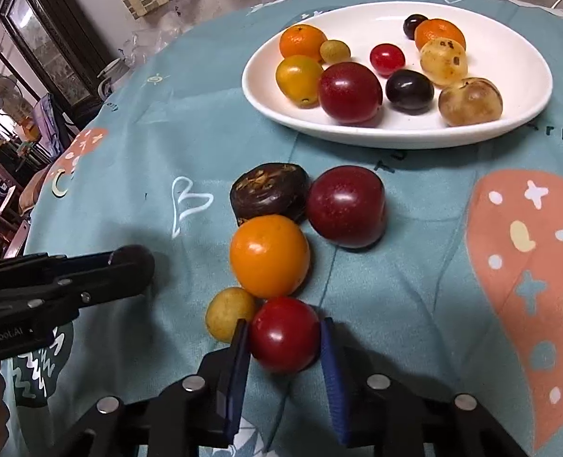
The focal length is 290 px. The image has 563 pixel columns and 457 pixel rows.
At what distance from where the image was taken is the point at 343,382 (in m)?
0.08

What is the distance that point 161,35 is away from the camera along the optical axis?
979mm

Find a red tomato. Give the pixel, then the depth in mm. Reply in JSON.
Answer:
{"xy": [284, 334], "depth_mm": 107}

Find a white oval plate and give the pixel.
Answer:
[514, 68]

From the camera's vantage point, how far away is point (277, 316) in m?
0.11

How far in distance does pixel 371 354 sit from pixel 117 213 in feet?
0.78

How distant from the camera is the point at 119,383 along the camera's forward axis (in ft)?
0.48

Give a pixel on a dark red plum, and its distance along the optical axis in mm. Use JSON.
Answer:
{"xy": [345, 205], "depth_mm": 123}

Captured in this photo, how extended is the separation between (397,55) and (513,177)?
126mm

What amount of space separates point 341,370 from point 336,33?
31.6 cm

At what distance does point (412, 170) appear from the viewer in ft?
0.50

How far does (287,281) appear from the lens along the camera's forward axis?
125mm

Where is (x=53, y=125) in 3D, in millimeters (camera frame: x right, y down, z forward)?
(-1450, -698, 1362)

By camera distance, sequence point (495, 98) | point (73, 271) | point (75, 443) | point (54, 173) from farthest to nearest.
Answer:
point (54, 173), point (73, 271), point (495, 98), point (75, 443)

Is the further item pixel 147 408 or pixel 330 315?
pixel 330 315

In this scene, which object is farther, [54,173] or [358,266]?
[54,173]

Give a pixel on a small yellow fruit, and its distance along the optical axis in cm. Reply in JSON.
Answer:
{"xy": [229, 313], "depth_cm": 12.4}

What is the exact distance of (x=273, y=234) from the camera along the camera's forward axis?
0.418 ft

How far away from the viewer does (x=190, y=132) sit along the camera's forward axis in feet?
0.85

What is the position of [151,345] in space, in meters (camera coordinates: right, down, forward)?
(-0.078, 0.068, 0.152)

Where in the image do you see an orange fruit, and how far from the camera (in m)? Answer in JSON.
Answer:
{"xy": [269, 255], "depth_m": 0.124}

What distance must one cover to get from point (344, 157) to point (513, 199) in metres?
0.10

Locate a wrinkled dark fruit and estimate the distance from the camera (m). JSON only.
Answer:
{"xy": [269, 191], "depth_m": 0.150}
